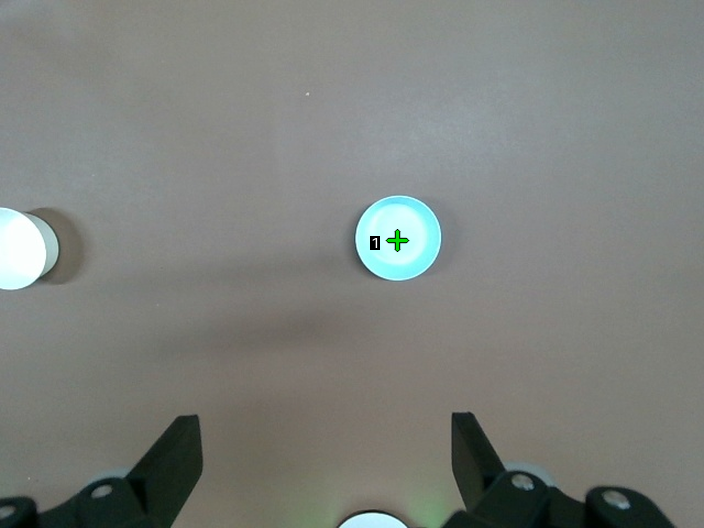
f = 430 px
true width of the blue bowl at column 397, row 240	4.9 inches
